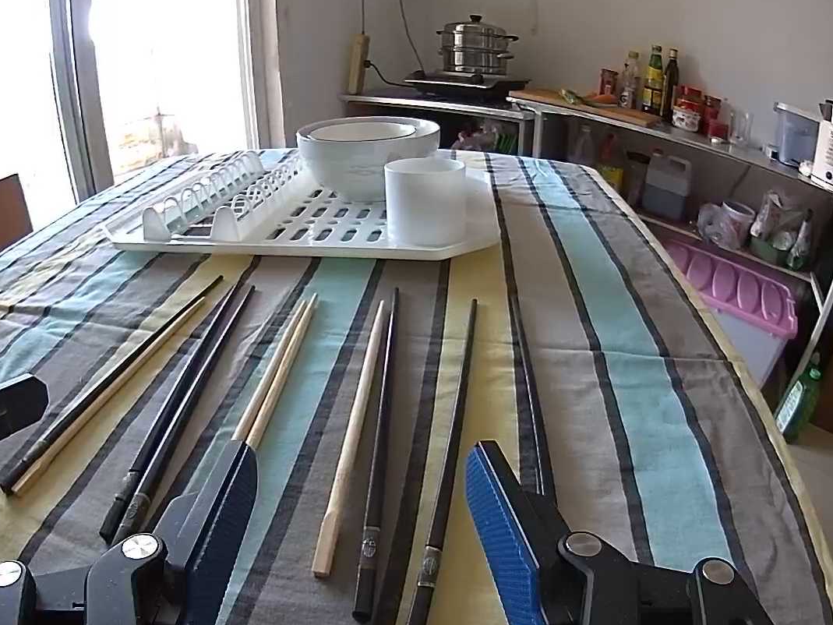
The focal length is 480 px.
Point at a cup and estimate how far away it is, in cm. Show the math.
Pixel: (424, 190)
Edge pixels: (386, 204), (465, 200)
Size in the image = sqrt((465 - 386)**2 + (204 - 200)**2) = 79 px
Real size ~ 6.4 cm
Depth = focal length * real size / size in the image = 480 * 6.4 / 79 = 38.9 cm
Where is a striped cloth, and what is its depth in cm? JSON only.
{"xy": [671, 461], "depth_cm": 19.9}
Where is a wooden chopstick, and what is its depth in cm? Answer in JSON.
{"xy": [329, 531], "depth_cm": 18.1}
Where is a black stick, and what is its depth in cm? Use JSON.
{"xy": [432, 552], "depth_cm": 16.8}
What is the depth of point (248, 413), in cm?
24.0
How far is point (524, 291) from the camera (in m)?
0.34
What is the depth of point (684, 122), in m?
1.16
